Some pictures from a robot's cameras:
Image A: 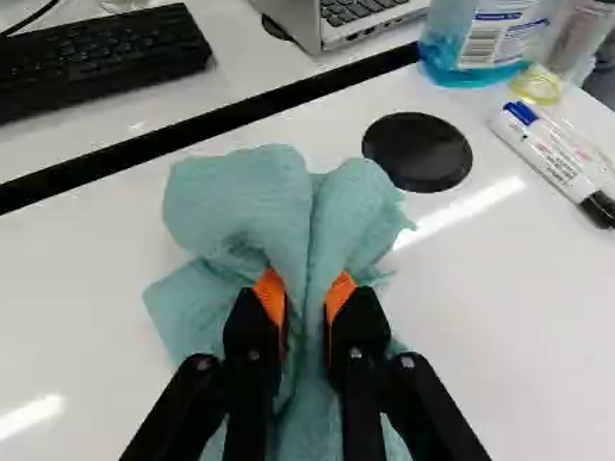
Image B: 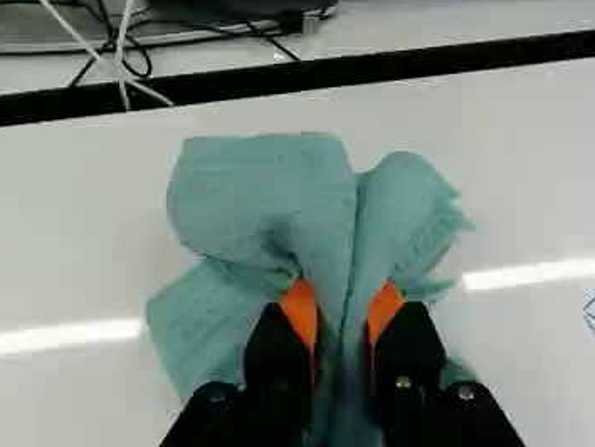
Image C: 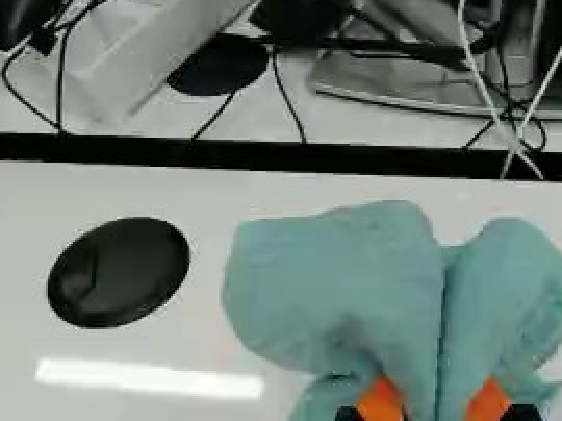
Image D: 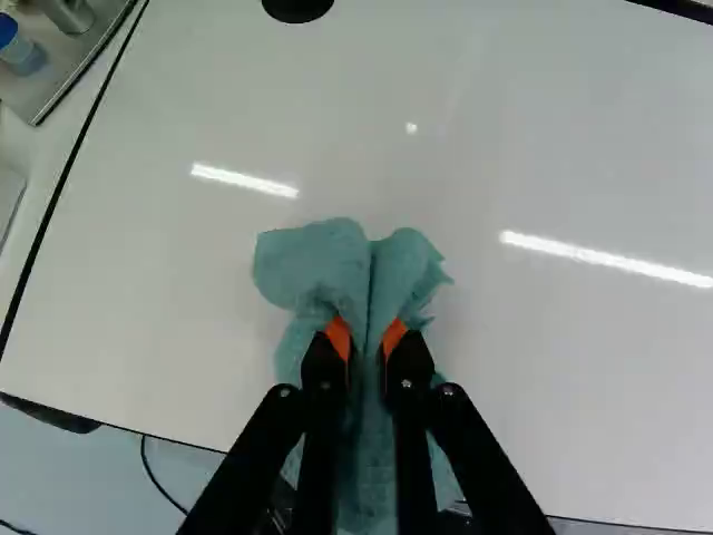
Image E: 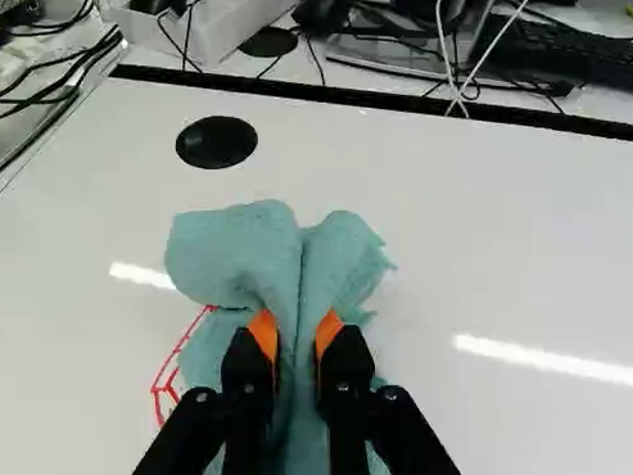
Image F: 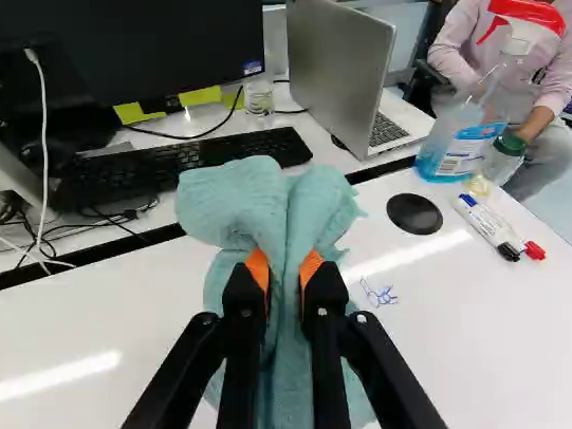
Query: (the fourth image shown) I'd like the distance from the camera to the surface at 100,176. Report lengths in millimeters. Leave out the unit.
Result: 242
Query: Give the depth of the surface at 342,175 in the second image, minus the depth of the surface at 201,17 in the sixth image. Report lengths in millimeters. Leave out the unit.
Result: -178
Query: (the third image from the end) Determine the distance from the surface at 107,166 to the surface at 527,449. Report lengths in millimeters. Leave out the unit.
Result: 451
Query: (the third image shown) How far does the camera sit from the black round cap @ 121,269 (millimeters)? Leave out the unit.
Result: 355
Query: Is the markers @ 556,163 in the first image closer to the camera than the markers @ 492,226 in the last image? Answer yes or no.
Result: yes
